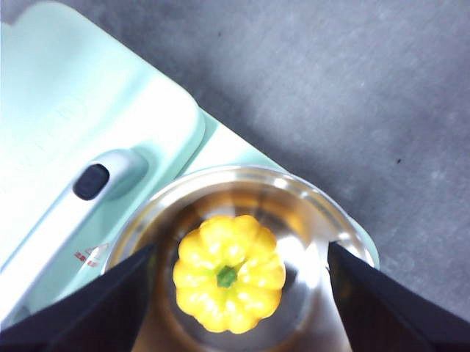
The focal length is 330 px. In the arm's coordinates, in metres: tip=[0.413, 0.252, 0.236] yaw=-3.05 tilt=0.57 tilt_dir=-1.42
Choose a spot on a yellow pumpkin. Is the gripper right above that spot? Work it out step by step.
Yellow pumpkin: pixel (228, 273)
Going straight down, the gripper lands at: (246, 249)
Offset right in the picture ≈ -0.011 m
Offset up in the picture ≈ -0.016 m
Picture right, in the arm's axes = (cos(yaw), sin(yaw)) = (cos(-3.05), sin(-3.05)) = (-0.996, -0.091)
Picture up, in the arm's axes = (-sin(yaw), cos(yaw)) = (0.091, -0.996)
Move = offset right × picture right + offset up × picture up = -0.011 × (-0.996, -0.091) + (-0.016) × (0.091, -0.996) = (0.009, 0.017) m
Target = tip + move = (0.413, 0.252) + (0.009, 0.017) = (0.422, 0.269) m
Length of the move = √(0.009² + 0.017²) = 0.019 m
Lined up (within 0.02 m)? 0.019 < 0.02, so yes
